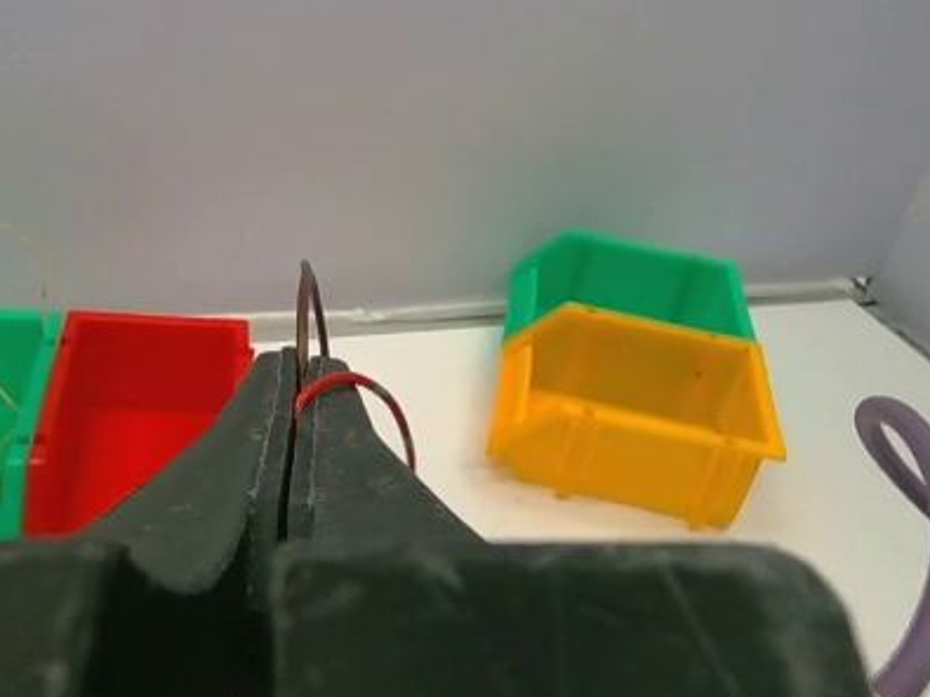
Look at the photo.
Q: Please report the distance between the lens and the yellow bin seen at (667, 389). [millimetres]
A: I'd estimate 684 mm.
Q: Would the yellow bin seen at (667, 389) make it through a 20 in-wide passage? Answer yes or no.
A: Yes
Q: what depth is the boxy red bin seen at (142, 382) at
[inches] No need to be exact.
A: Its depth is about 25 in.
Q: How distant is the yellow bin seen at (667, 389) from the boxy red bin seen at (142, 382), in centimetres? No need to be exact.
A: 38 cm or so.
